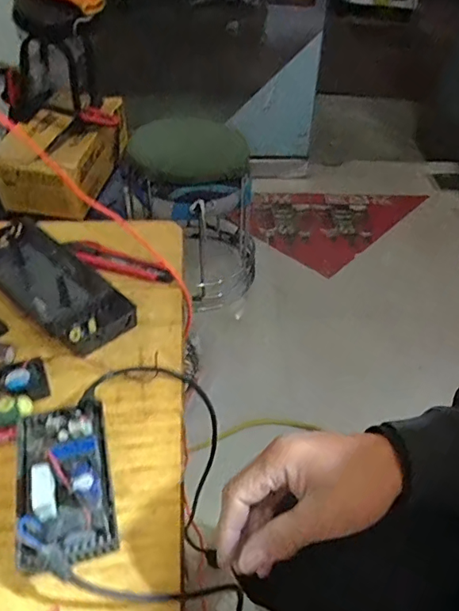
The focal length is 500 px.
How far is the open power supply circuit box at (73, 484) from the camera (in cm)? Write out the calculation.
Edges: (51, 411), (71, 566)
Physical size across the view: about 12.7 cm
Size in the image = sqrt((71 - 51)^2 + (566 - 411)^2) = 156 px
Depth = focal length * physical size / size in the image = 500 * 12.7 / 156 = 40.7 cm
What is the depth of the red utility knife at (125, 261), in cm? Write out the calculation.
Edges: (65, 244), (172, 281)
Physical size across the view: about 14.3 cm
Size in the image = sqrt((172 - 65)^2 + (281 - 244)^2) = 113 px
Depth = focal length * physical size / size in the image = 500 * 14.3 / 113 = 63.3 cm
